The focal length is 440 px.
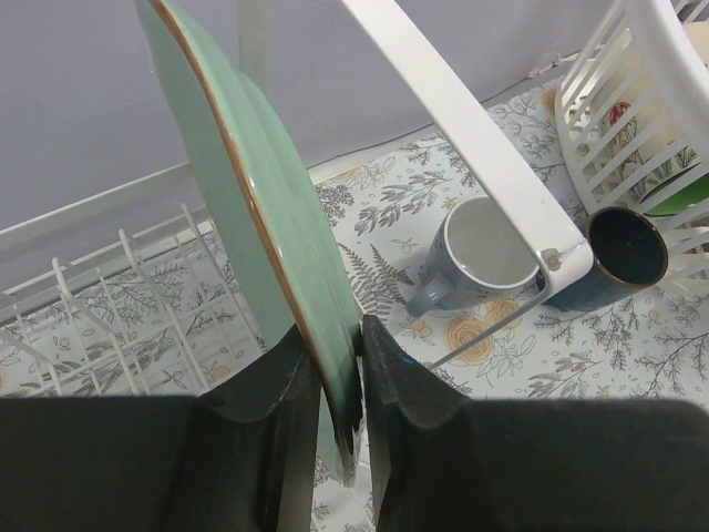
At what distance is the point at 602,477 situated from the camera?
0.030m

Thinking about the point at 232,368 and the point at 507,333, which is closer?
the point at 232,368

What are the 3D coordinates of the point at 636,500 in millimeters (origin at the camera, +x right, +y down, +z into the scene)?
(20, 16, 29)

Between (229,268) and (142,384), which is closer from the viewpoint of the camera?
(142,384)

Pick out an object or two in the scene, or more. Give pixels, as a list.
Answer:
- white wire dish rack [111, 310]
- pale green plate [237, 188]

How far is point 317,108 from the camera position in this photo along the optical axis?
1.129 ft

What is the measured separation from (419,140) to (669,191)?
208mm

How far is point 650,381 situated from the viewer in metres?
0.356

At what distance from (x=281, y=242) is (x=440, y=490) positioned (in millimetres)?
75

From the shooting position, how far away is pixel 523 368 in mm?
346

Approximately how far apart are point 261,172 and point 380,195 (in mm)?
289

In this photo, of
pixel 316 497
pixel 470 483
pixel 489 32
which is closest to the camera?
pixel 470 483

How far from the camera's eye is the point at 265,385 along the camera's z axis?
8.5 centimetres

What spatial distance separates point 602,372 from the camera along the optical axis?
35.3cm

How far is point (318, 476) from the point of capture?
298 millimetres

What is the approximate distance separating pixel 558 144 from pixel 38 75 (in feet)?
1.429

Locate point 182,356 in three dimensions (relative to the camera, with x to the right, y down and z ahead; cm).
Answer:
(-11.9, 6.3, 31.5)

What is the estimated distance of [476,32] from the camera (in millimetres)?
374
